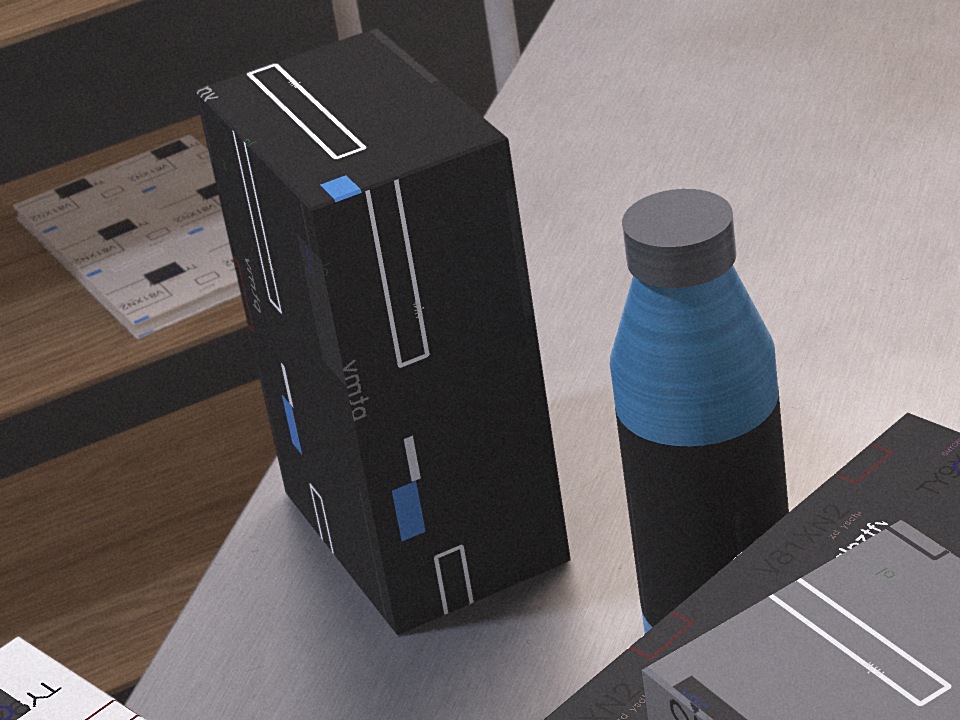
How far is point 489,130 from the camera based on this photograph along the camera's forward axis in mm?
712

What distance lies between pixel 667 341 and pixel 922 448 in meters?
0.07

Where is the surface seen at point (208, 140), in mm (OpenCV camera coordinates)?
(-83, -67, 766)

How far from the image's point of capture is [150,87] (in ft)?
8.72

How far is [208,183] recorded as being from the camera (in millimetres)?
1891

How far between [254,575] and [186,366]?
1400 millimetres

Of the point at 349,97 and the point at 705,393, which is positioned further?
the point at 349,97

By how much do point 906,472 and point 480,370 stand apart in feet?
0.48

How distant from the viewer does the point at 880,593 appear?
0.45 metres

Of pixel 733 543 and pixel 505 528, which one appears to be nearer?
pixel 733 543

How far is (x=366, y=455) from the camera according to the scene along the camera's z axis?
73.8cm

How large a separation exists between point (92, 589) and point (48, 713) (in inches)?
57.13

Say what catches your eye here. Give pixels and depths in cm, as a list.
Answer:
- box (390, 322): 71.9 cm

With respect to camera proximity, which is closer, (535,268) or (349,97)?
(349,97)

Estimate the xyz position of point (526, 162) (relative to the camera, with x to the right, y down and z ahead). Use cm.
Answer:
(1.9, -8.0, 101.1)

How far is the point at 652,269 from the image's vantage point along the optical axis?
66.9 centimetres

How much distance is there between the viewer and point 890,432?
665 millimetres

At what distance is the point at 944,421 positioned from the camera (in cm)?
82.9
